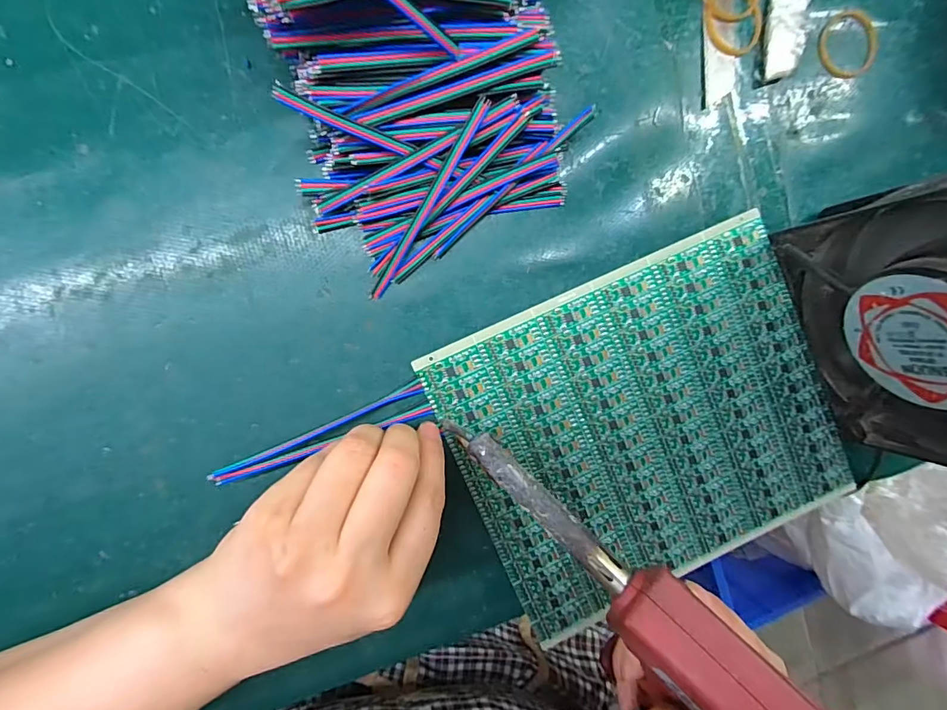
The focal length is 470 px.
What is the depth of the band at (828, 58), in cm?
24.3
